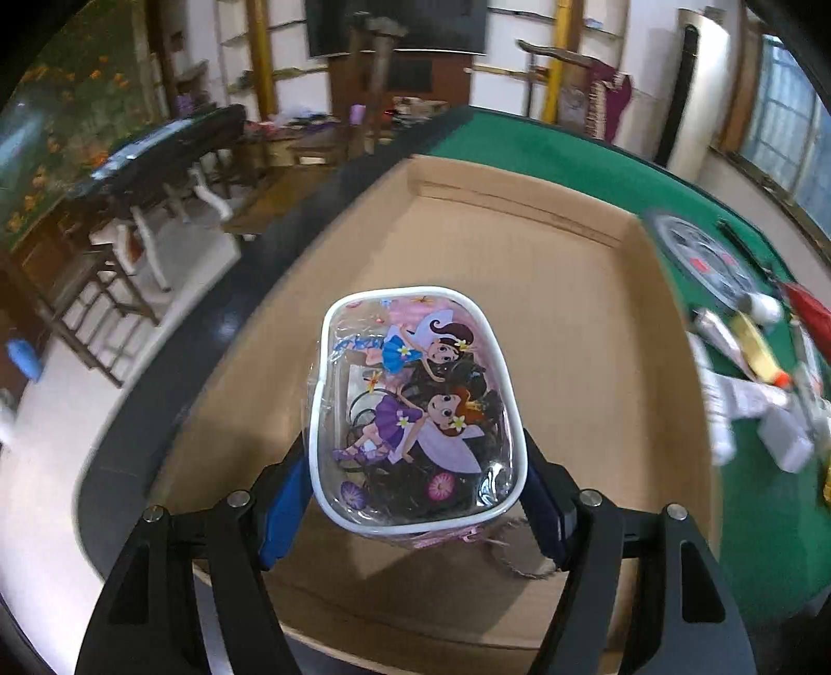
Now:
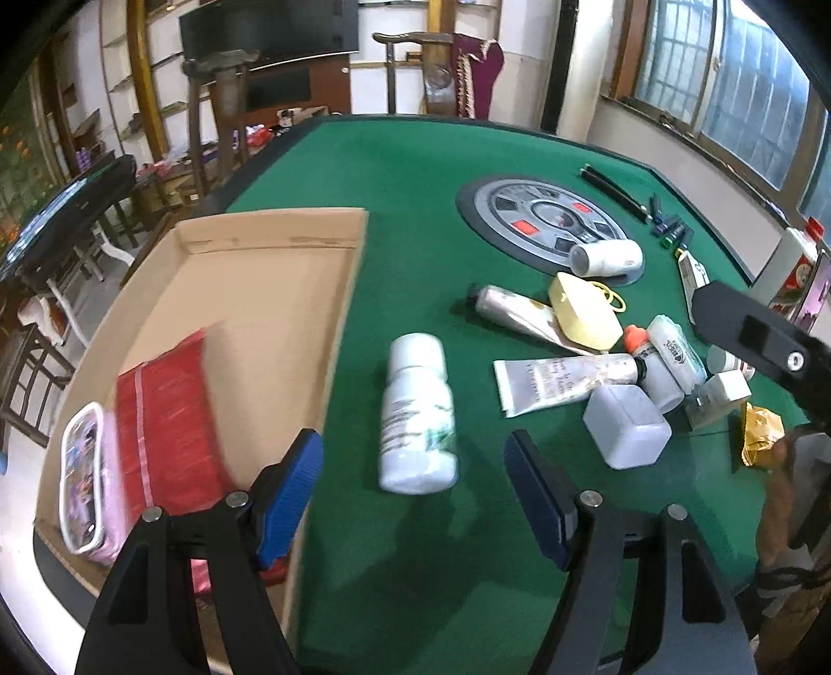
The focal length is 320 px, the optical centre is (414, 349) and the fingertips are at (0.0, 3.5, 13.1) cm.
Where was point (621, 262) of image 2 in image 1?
[769, 315]
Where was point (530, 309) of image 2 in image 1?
[729, 336]
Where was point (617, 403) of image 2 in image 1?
[787, 420]
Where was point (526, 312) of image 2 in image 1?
[728, 338]
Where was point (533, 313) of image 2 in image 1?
[731, 340]
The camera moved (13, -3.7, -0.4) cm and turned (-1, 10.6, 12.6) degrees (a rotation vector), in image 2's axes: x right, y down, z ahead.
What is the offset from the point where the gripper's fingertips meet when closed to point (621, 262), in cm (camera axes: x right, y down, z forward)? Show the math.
Same point in image 1: (769, 315)
Lens distortion: too large to triangulate
Estimated depth ≈ 23.7 cm
Right of the camera ≈ 18.7 cm
Down from the camera ≈ -7.8 cm
Offset = (right, down, depth) - fingertips = (18.7, -7.8, 23.7) - (0.0, 3.5, 13.1) = (18.7, -11.3, 10.6) cm
Would closing now pinch that exact spot? no
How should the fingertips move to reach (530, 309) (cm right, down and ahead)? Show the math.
Same point in image 1: (729, 336)
Lens distortion: too large to triangulate
Estimated depth ≈ 20.5 cm
Right of the camera ≈ 7.8 cm
Down from the camera ≈ -2.7 cm
Offset = (right, down, depth) - fingertips = (7.8, -2.7, 20.5) - (0.0, 3.5, 13.1) = (7.8, -6.2, 7.4) cm
Would closing now pinch that exact spot? no
